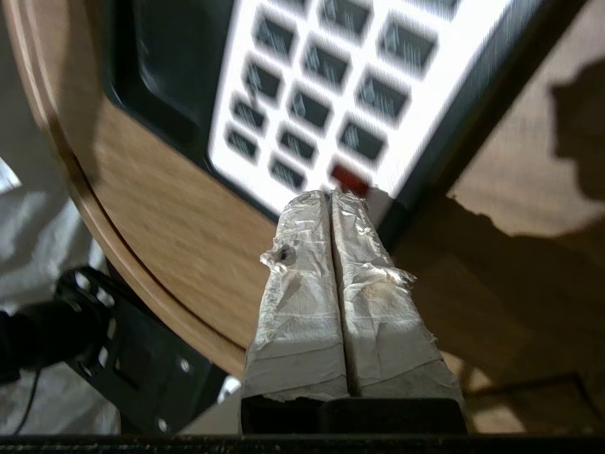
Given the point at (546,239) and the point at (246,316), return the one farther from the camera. The point at (246,316).
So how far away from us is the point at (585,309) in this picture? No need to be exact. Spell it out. Thirteen centimetres.
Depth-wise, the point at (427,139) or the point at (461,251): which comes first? The point at (427,139).
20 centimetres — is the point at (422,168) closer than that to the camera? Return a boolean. True
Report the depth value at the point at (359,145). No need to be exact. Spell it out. Twelve centimetres.
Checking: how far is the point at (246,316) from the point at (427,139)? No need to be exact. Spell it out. Fifteen centimetres.
